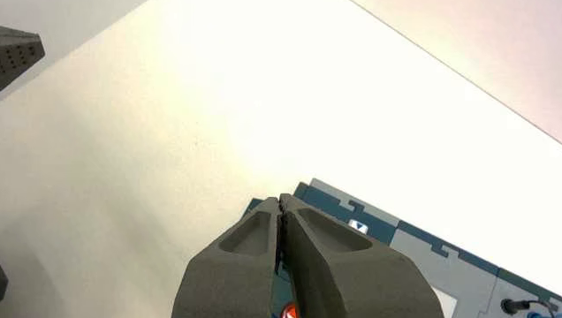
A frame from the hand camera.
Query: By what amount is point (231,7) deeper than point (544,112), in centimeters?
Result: About 10.8 centimetres.
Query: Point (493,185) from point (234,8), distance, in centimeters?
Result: About 45.4 centimetres.
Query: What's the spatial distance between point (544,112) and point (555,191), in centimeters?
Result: About 10.0 centimetres.
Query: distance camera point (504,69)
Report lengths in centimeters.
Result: About 50.0 centimetres.
